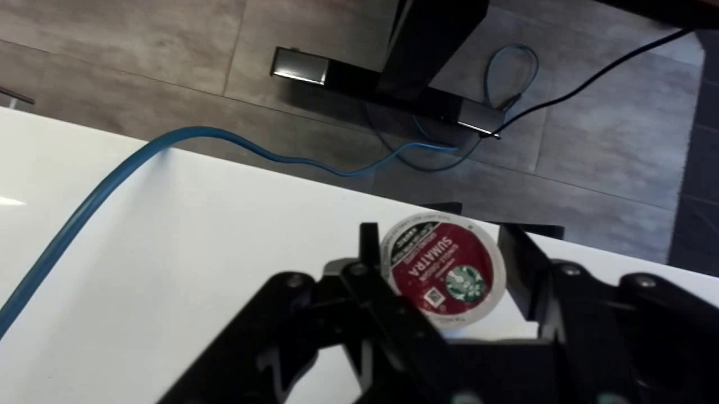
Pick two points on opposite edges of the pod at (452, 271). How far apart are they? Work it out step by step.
Real span ≈ 4.9 cm
Opposite edges: (397, 223), (493, 307)
Span in pixels = √((493 - 397)² + (307 - 223)²) = 128 px
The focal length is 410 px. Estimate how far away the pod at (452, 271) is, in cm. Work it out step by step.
Depth = focal length × real span / span in pixels = 410 × 4.9 / 128 = 15.7 cm
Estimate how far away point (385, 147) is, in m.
1.258
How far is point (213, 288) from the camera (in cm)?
28.7
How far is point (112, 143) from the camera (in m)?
0.292
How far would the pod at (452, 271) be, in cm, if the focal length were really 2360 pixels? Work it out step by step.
Depth = focal length × real span / span in pixels = 2360 × 4.9 / 128 = 90.3 cm
